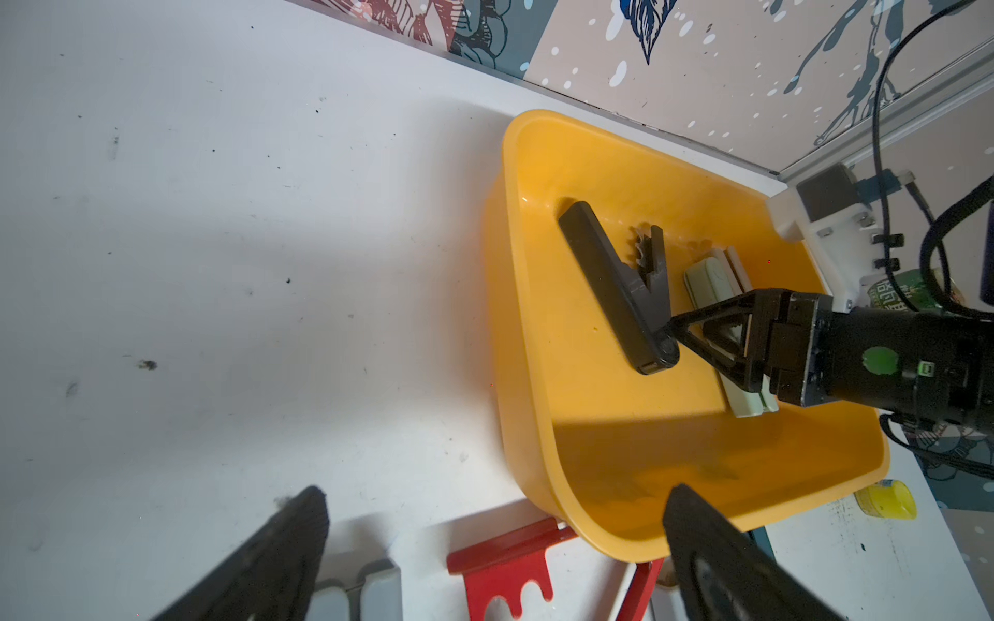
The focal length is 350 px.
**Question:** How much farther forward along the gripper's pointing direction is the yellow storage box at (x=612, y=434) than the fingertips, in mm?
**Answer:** Approx. 122 millimetres.

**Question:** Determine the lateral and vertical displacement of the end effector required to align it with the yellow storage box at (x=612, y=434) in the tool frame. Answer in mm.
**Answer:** Right: 85 millimetres and down: 104 millimetres.

